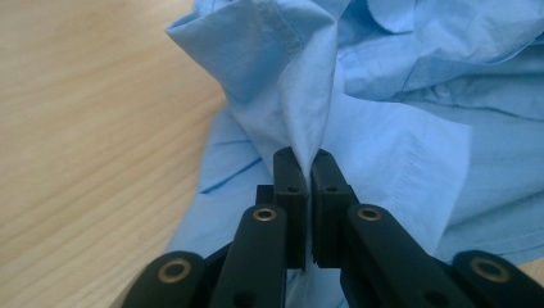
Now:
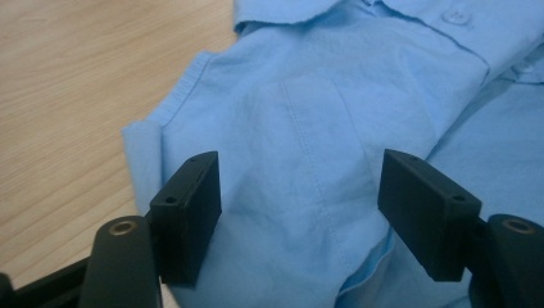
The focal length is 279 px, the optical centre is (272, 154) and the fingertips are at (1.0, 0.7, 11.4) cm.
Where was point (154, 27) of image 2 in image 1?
[119, 58]
